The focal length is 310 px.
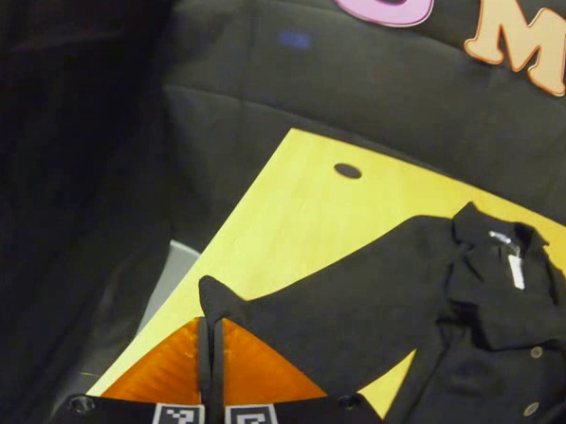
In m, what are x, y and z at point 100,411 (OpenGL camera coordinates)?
(-0.045, -0.066, -0.054)

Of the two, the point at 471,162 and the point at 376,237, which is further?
the point at 471,162

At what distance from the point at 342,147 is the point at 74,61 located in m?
0.54

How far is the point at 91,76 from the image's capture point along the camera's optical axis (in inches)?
15.44

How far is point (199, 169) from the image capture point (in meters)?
0.92

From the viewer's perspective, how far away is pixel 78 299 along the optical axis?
55.2 cm

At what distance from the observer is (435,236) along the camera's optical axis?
1.297 feet

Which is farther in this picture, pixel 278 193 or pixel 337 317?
pixel 278 193

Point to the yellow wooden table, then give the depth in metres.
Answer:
(310, 201), 0.428 metres

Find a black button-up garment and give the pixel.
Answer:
(490, 324)

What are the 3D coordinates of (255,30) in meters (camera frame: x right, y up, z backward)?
(-0.044, 0.532, -0.648)

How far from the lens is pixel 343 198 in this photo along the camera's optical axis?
0.45 meters

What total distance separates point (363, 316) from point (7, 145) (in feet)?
1.61

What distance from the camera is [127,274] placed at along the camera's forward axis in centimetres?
80.1

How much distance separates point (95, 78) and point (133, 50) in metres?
0.14

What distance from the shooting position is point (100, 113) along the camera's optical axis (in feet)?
1.55

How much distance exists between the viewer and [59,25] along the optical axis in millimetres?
252

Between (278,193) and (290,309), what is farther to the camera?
(278,193)

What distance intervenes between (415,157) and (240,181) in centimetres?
51.9
